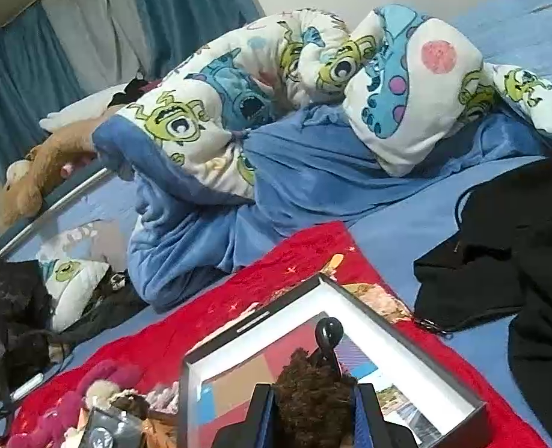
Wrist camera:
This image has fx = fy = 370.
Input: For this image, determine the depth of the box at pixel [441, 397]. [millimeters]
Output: 212 mm
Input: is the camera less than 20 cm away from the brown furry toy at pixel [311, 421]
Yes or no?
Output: yes
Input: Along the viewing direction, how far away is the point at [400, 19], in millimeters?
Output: 737 mm
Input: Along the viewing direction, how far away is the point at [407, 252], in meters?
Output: 0.502 m
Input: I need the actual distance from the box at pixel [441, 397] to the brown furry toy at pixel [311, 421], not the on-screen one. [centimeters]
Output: 16.4 cm
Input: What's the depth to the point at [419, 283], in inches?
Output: 16.3 in
